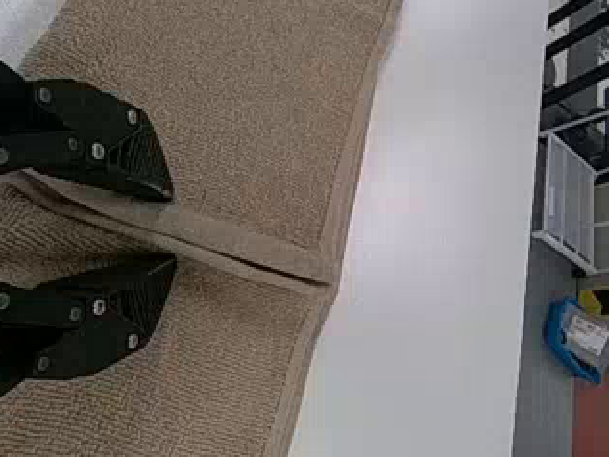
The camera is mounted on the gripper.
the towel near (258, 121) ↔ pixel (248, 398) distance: 14.7 cm
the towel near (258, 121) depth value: 23.6 cm
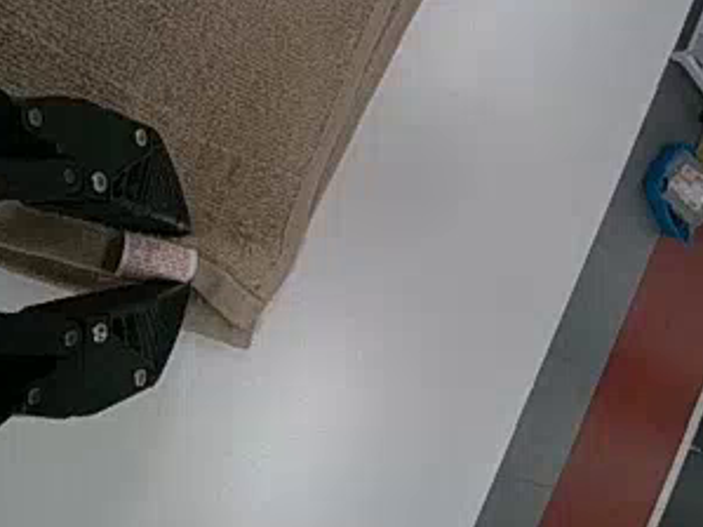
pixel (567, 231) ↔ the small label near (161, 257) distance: 25.6 cm
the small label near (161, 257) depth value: 18.3 cm
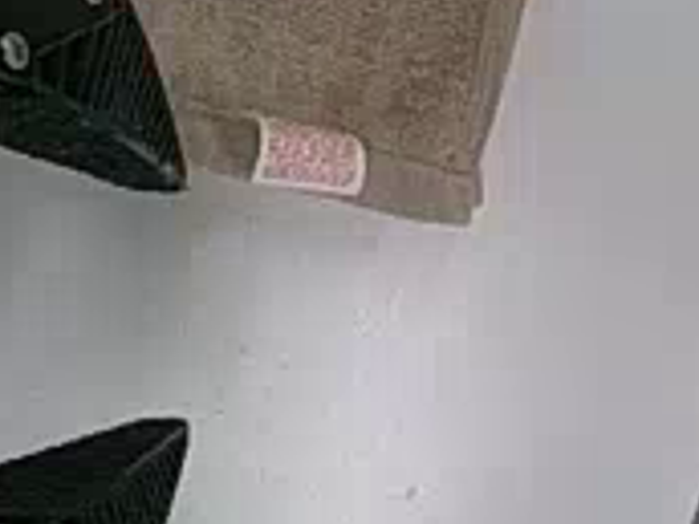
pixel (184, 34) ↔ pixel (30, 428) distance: 10.3 cm
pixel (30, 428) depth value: 22.9 cm
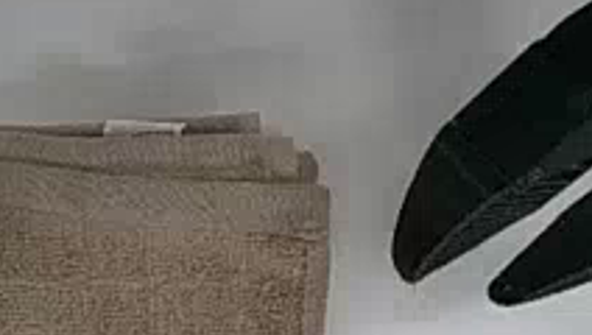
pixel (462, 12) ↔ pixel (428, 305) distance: 13.4 cm
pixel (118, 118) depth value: 22.0 cm
